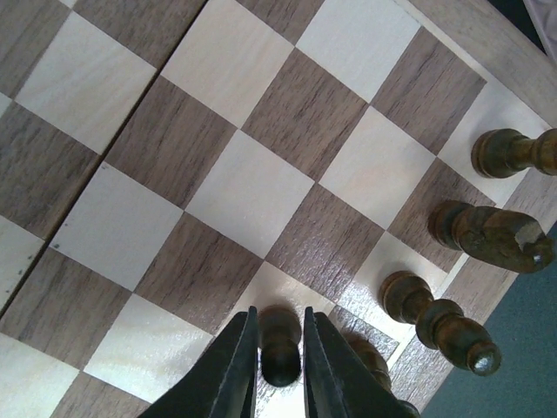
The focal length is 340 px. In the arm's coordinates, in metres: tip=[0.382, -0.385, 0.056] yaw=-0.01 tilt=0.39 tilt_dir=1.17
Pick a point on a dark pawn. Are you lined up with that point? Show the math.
Dark pawn: at (279, 322)
Where the gripper would land: (276, 314)
Error right in the image ≈ 0.001 m
Error up in the image ≈ -0.003 m
Image right, in the arm's axes = (cos(yaw), sin(yaw)) = (cos(-0.01), sin(-0.01)) = (1.000, -0.010)
Image up, in the arm's axes = (-sin(yaw), cos(yaw)) = (0.010, 1.000)
Move = error right * image right + error up * image up = 0.001 * (1.000, -0.010) + (-0.003) * (0.010, 1.000) = (0.001, -0.003) m
Target = tip + move = (0.382, -0.385) + (0.001, -0.003) = (0.383, -0.388) m
Length of the move = sqrt(0.001^2 + (-0.003)^2) = 0.003 m
Lined up (within 0.02 m)? 0.003 < 0.02, so yes
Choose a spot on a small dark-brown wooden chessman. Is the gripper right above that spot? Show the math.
Small dark-brown wooden chessman: at (444, 330)
Where the gripper would land: (276, 314)
Error right in the image ≈ 0.041 m
Error up in the image ≈ 0.002 m
Image right, in the arm's axes = (cos(yaw), sin(yaw)) = (cos(-0.01), sin(-0.01)) = (1.000, -0.010)
Image up, in the arm's axes = (-sin(yaw), cos(yaw)) = (0.010, 1.000)
Move = error right * image right + error up * image up = 0.041 * (1.000, -0.010) + 0.002 * (0.010, 1.000) = (0.041, 0.002) m
Target = tip + move = (0.382, -0.385) + (0.041, 0.002) = (0.423, -0.383) m
Length of the move = sqrt(0.041^2 + 0.002^2) = 0.041 m
Lined up (within 0.02 m)? 0.041 >= 0.02, so no
